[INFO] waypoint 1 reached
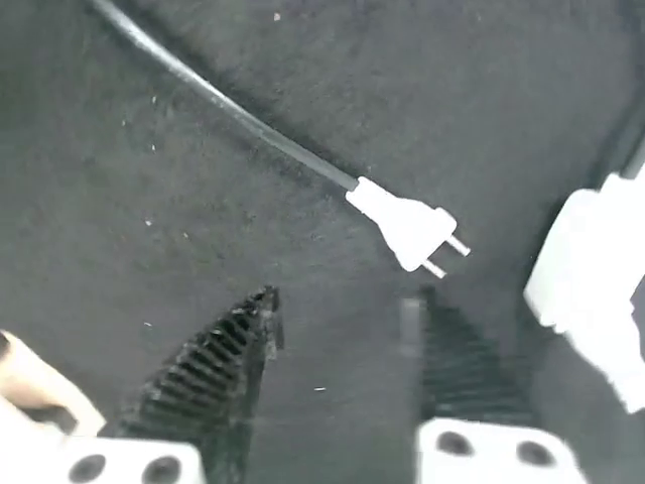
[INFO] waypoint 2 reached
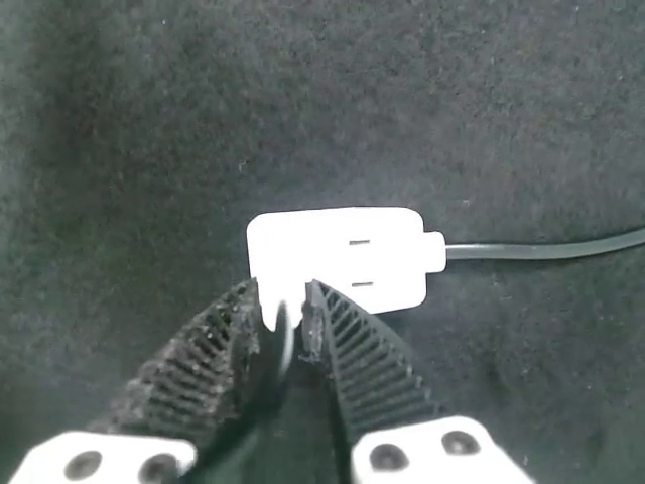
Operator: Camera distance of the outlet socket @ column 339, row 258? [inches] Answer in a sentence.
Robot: From where the picture was taken, the outlet socket @ column 339, row 258 is about 5.2 in away.
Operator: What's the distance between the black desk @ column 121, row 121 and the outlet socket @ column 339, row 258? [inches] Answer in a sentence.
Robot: The direct distance between the black desk @ column 121, row 121 and the outlet socket @ column 339, row 258 works out to 2.9 in.
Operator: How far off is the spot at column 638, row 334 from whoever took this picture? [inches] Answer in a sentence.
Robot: The spot at column 638, row 334 sits 5.6 in from the camera.
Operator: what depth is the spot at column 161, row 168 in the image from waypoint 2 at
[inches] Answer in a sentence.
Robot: The estimated depth of the spot at column 161, row 168 in the image from waypoint 2 from the camera is 5.3 in.
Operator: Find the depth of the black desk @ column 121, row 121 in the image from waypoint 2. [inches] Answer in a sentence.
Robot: The photo places the black desk @ column 121, row 121 in the image from waypoint 2 at a depth of 5.2 in.
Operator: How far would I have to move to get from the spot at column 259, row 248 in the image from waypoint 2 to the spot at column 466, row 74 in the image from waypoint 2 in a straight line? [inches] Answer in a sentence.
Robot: A string stretched from the spot at column 259, row 248 in the image from waypoint 2 to the spot at column 466, row 74 in the image from waypoint 2 would measure 3.1 in.
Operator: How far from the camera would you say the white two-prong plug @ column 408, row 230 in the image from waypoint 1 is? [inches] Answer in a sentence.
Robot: The white two-prong plug @ column 408, row 230 in the image from waypoint 1 lies at roughly 7.0 in from the camera.
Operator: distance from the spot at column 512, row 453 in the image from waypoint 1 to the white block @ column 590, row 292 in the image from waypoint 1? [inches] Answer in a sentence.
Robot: As the crow flies, the spot at column 512, row 453 in the image from waypoint 1 to the white block @ column 590, row 292 in the image from waypoint 1 is 4.9 in.
